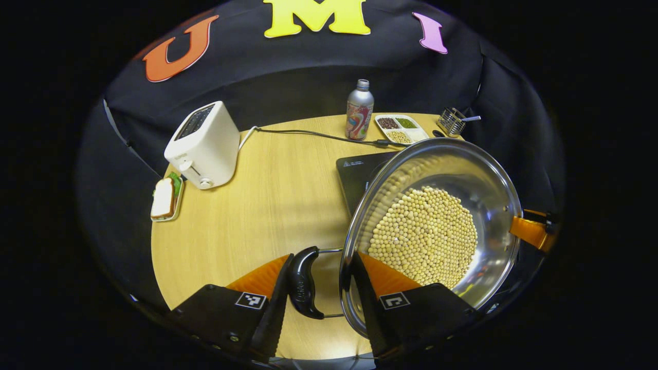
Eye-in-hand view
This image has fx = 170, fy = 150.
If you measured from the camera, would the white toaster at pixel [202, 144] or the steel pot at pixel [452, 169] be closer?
The steel pot, it seems.

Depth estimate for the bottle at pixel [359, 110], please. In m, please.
Roughly 0.307 m from the viewpoint.

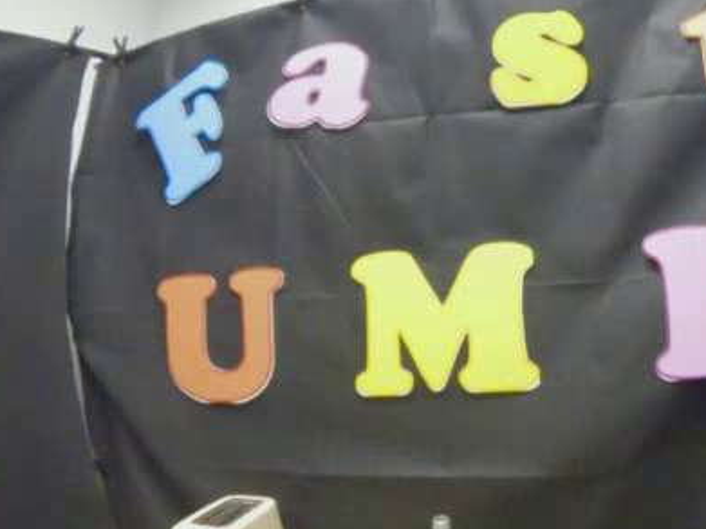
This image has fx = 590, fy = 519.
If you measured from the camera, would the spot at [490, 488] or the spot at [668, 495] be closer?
The spot at [668, 495], it seems.

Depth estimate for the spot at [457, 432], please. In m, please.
Roughly 1.022 m from the viewpoint.

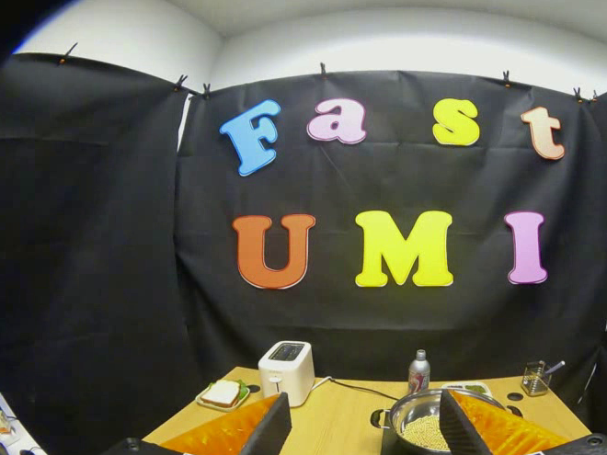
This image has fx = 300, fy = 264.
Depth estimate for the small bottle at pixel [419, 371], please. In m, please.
Roughly 0.632 m from the viewpoint.

